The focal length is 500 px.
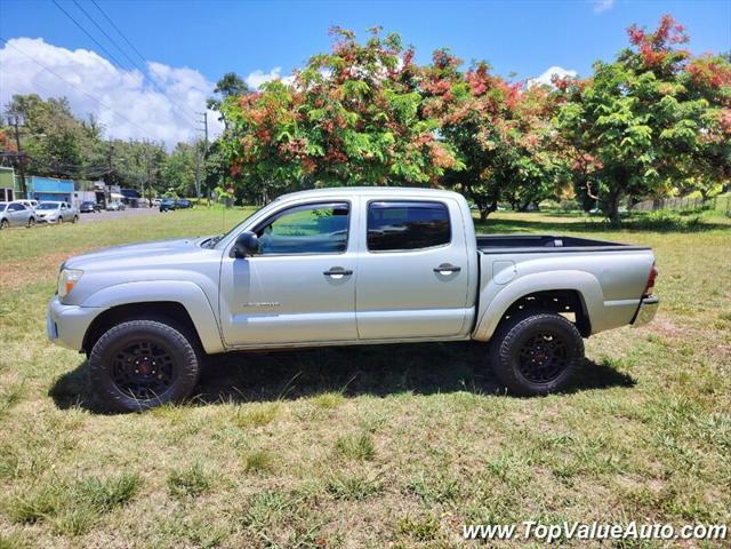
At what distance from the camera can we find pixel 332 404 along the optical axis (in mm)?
4172

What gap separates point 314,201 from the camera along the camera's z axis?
13.8 feet

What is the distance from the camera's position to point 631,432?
3.71 meters

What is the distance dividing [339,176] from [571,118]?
12218mm

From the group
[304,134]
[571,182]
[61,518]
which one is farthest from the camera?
[571,182]

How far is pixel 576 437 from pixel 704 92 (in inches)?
821

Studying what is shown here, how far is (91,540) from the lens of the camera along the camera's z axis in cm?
261

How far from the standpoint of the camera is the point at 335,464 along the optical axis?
329 cm

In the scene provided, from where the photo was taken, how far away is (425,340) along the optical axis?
4.33 metres

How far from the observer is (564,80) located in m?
21.8

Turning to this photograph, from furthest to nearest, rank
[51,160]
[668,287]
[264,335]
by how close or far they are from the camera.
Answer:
[51,160] → [668,287] → [264,335]

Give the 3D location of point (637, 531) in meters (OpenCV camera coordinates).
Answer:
(1.49, 1.40, 2.71)

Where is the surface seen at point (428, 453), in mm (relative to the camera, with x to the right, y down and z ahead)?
(440, 1241, 3443)

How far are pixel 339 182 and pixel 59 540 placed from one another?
425 inches

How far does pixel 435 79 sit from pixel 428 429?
1855cm

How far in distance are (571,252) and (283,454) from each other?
9.53ft

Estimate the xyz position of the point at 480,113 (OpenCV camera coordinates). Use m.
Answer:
(4.38, -6.12, 18.92)

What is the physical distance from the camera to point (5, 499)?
2.87m

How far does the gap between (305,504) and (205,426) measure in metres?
1.26

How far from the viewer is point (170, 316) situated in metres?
4.16

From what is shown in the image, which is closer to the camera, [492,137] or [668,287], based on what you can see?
[668,287]

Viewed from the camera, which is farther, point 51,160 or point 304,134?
point 51,160

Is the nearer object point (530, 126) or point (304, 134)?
point (304, 134)
